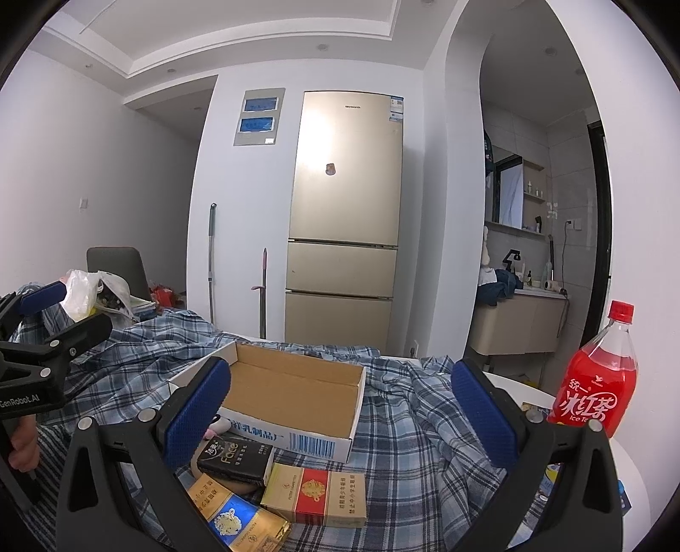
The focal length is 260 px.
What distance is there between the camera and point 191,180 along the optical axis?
3.171 metres

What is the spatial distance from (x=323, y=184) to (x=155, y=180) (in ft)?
8.771

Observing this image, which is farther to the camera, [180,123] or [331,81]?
[180,123]

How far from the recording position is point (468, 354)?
1549 mm

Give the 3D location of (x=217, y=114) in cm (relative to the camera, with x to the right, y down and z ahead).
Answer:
(-96.8, -135.0, 159.8)

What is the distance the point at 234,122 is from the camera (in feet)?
5.280

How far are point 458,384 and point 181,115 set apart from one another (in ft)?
11.579

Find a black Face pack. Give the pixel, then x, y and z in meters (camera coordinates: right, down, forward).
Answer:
(238, 459), at (-0.090, 0.157, 0.182)

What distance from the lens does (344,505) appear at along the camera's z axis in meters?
0.160

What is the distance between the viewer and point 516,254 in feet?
4.920

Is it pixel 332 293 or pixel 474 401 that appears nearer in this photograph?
pixel 474 401

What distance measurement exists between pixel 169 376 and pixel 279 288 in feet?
4.734

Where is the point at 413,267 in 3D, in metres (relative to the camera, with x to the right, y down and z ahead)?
(0.515, -0.112, 1.756)

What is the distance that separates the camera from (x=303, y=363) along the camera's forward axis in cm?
42.4

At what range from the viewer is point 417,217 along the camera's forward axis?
5.590 ft

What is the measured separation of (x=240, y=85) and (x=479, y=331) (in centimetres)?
251.5

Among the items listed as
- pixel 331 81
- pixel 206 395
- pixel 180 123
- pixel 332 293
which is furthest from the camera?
pixel 180 123

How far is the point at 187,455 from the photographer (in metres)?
0.062

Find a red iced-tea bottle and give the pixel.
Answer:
(599, 382)
